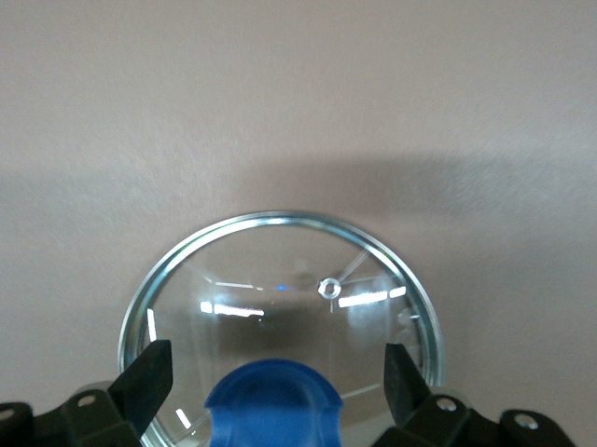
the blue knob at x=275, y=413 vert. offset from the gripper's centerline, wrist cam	0.006 metres down.
